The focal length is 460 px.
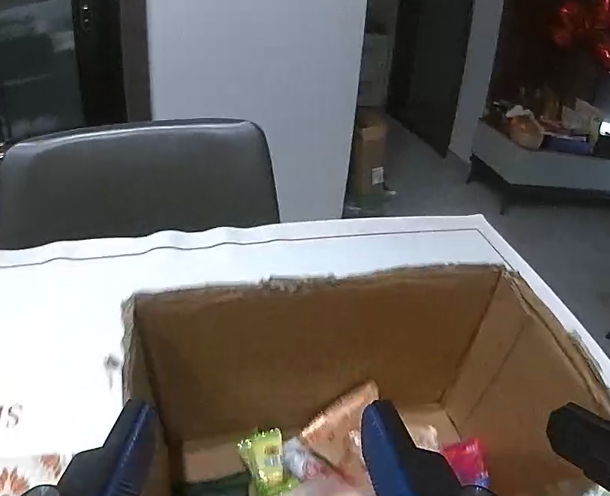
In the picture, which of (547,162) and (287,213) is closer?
(287,213)

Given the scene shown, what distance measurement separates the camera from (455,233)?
1.984 ft

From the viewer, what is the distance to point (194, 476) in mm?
280

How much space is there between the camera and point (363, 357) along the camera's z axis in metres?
0.290

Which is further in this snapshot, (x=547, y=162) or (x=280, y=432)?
(x=547, y=162)

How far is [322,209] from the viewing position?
4.958 ft

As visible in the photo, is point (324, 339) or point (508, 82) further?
point (508, 82)

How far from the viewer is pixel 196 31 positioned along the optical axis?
108.6 cm

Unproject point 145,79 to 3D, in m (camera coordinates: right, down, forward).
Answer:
(-0.413, -0.459, 1.119)

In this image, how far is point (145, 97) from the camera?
1.146 meters

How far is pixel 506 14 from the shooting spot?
79.08 inches

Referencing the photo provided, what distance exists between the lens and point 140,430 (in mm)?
99

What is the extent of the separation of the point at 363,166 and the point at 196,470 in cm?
129.0

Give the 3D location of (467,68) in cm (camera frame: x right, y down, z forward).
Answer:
(95.9, -105.1, 242.7)

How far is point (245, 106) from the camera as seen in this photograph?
1.245 metres

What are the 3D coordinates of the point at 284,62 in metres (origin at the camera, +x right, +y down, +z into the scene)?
(-0.048, -0.512, 1.199)

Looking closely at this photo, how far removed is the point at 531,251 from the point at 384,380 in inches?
76.51

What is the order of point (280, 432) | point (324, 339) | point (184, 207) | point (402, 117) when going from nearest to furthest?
1. point (324, 339)
2. point (280, 432)
3. point (184, 207)
4. point (402, 117)

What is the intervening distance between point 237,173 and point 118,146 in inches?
6.17

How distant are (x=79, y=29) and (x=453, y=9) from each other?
2.275 meters

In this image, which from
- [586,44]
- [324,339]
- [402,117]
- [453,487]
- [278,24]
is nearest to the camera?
[453,487]

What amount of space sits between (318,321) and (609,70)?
100.50 inches

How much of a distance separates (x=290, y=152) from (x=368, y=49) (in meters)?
2.280
